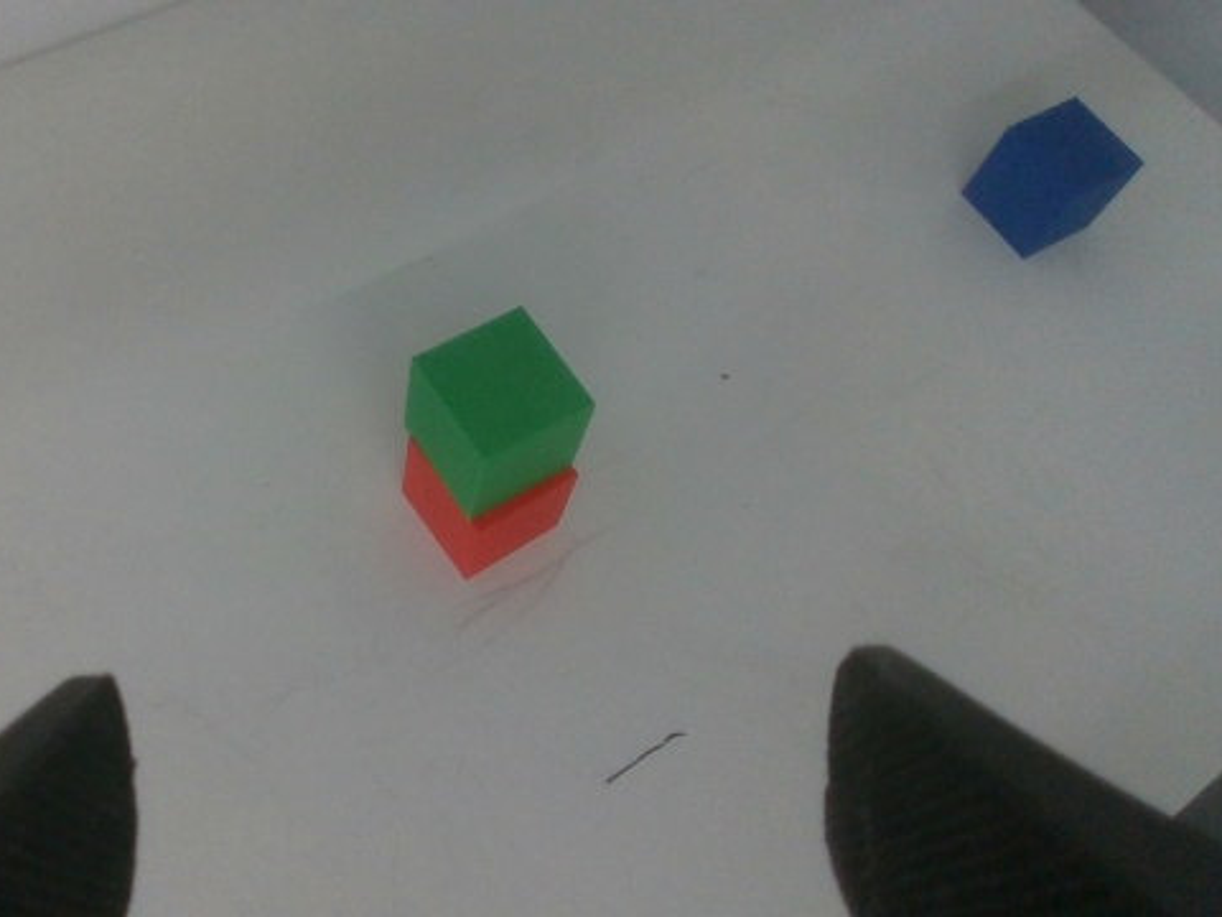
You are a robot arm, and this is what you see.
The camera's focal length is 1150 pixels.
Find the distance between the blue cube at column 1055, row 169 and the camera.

~568mm

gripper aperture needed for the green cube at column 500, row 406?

~65mm

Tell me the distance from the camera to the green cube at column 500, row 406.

~409mm

